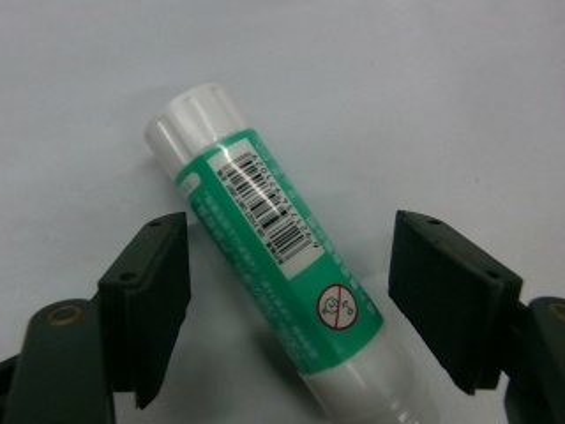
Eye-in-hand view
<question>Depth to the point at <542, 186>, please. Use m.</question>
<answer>0.129m</answer>
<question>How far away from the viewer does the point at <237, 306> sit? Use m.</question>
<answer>0.105m</answer>
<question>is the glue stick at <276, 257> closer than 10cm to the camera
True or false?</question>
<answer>true</answer>
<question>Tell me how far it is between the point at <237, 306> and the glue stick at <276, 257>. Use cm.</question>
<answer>2.9cm</answer>
